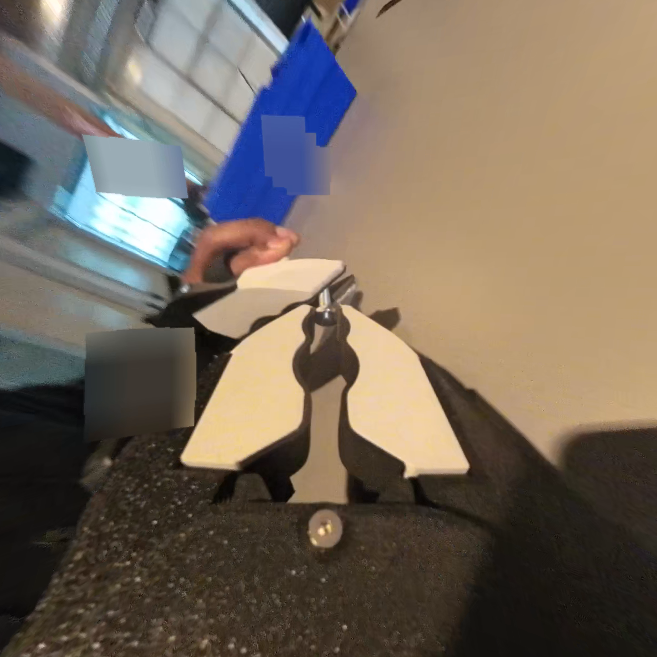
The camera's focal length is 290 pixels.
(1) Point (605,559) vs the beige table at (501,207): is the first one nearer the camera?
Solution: Yes.
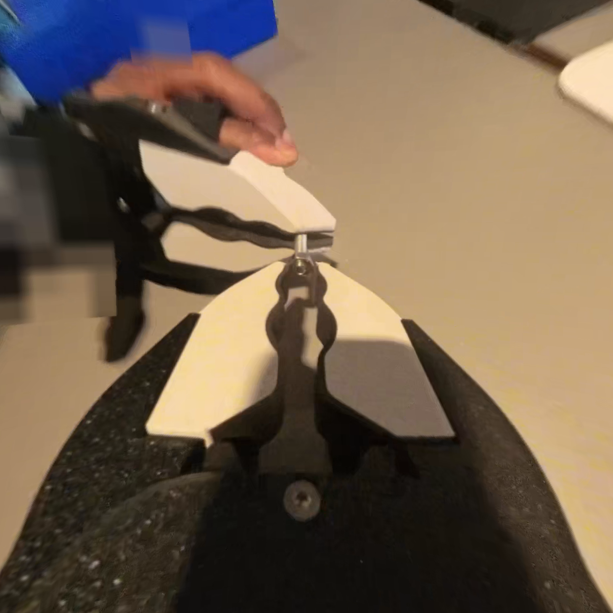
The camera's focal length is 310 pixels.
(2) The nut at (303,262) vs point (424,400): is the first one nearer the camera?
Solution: No.
